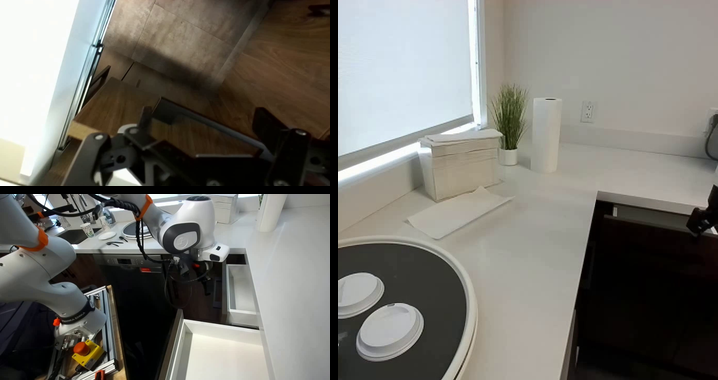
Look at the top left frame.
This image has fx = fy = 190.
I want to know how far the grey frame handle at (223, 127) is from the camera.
11.3 in.
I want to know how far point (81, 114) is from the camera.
8.3 in.
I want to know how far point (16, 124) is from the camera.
11.8 in.
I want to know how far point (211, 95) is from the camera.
40.5 in.
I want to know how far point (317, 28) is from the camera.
20.4 in.
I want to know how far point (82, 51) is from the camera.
9.5 in.
